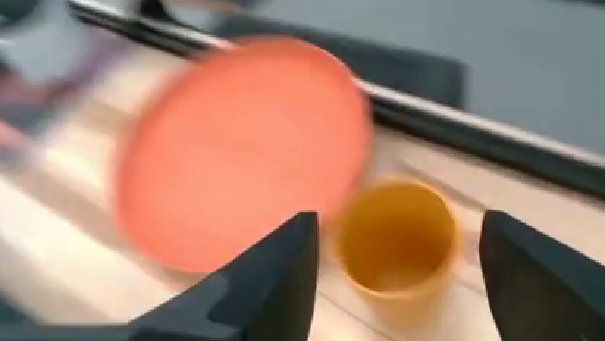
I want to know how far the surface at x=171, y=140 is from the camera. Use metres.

about 0.517 metres

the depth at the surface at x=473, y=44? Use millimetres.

about 1578 millimetres

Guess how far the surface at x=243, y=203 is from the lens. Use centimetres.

about 45.8 centimetres

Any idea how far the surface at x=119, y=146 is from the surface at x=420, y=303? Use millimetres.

about 393 millimetres

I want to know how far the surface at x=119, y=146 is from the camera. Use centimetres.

about 54.7 centimetres

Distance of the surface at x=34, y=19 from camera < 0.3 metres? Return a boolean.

false

